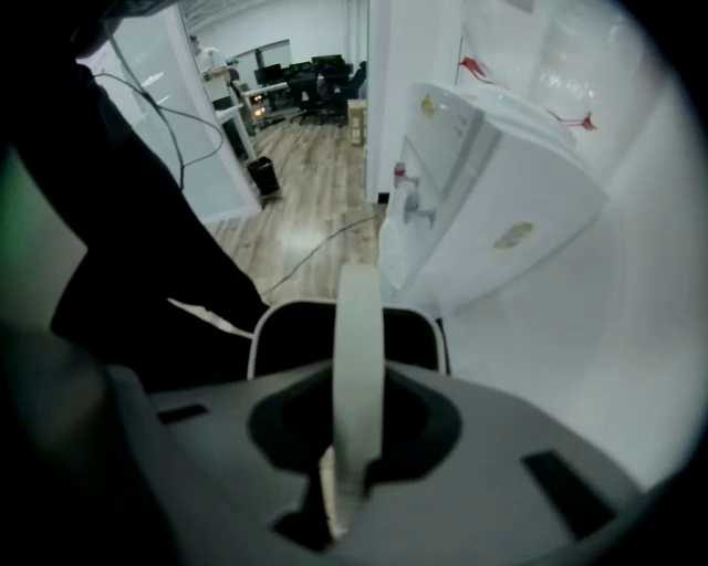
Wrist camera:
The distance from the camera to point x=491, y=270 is 28.6 cm.
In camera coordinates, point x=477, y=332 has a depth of 46.6 cm.
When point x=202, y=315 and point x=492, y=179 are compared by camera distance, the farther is point x=202, y=315.
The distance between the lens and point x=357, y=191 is 123.7 cm.
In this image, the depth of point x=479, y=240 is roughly 20.7 cm.
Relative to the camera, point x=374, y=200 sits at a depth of 116.0 cm.
